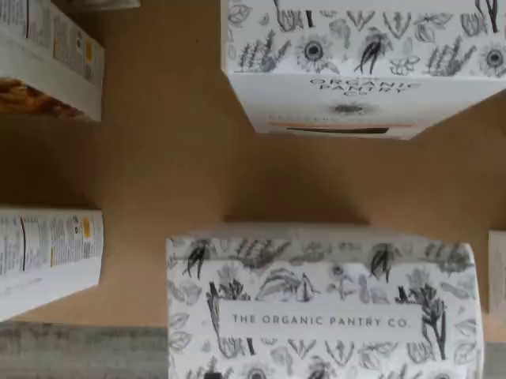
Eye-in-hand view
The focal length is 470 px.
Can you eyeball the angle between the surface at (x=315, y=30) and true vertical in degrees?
About 78 deg
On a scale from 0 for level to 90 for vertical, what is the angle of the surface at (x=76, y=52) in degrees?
About 88 deg
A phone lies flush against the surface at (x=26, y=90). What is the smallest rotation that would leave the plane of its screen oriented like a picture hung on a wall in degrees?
About 2 deg
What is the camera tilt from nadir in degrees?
About 5 deg
